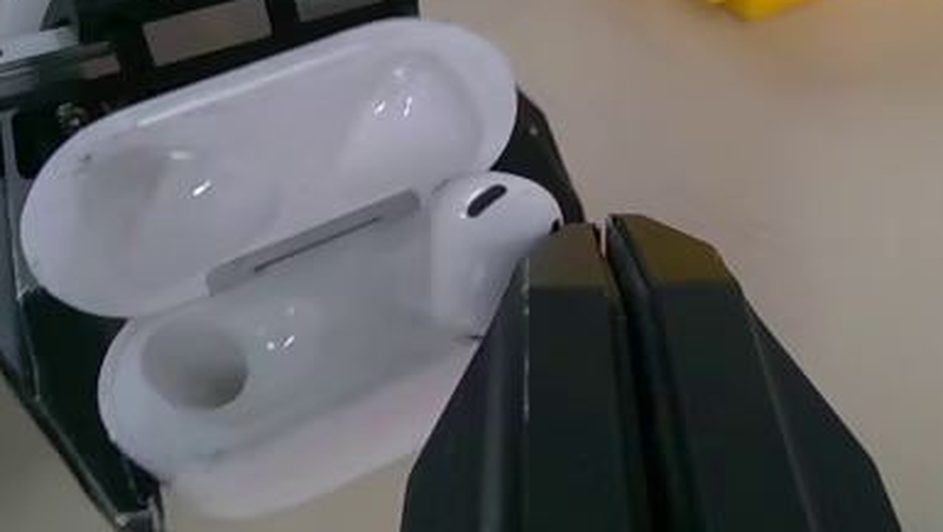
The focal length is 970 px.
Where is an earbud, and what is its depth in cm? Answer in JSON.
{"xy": [495, 216], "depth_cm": 10.5}
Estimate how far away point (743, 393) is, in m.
0.067
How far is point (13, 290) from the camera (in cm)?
12.4
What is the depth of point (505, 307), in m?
0.076
